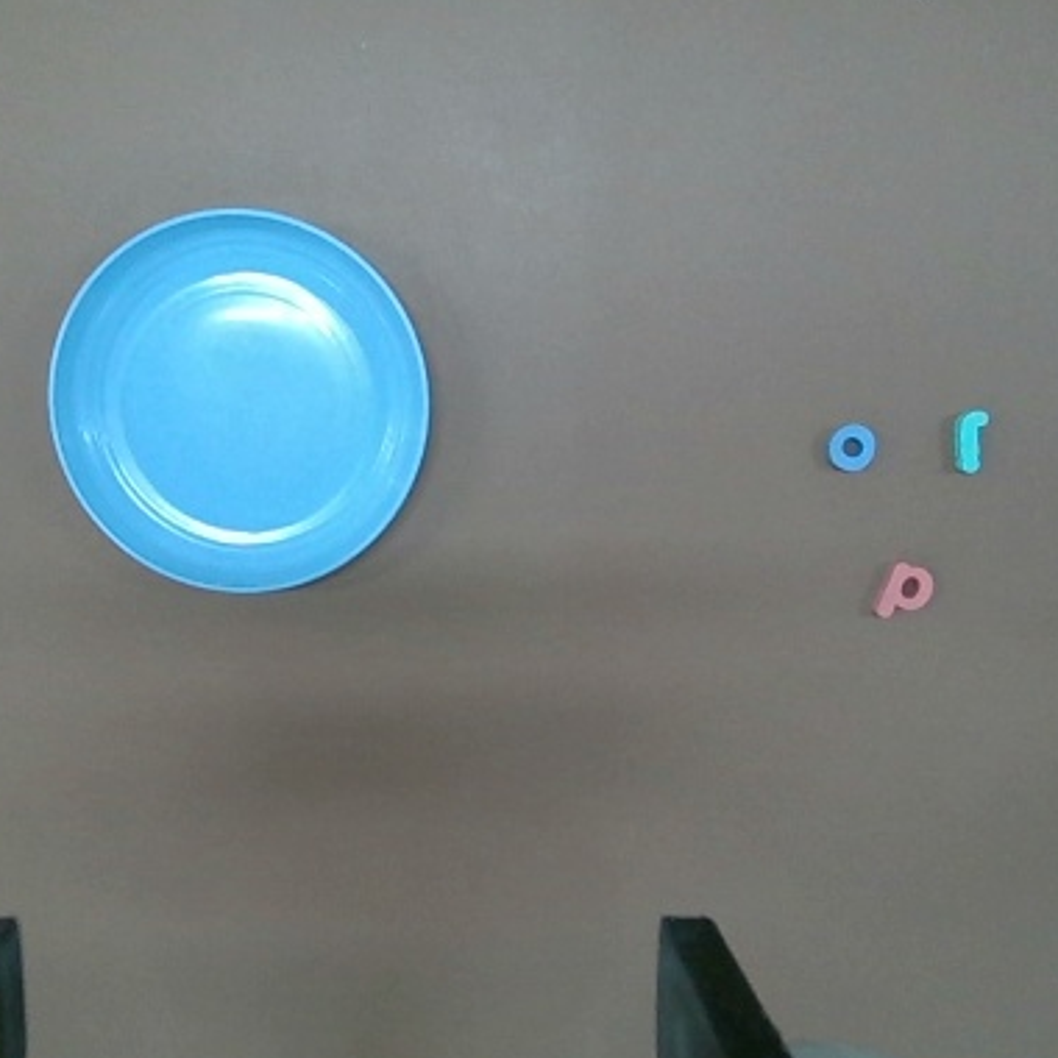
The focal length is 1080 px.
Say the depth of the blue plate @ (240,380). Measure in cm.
57.4
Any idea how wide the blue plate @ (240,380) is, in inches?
7.7
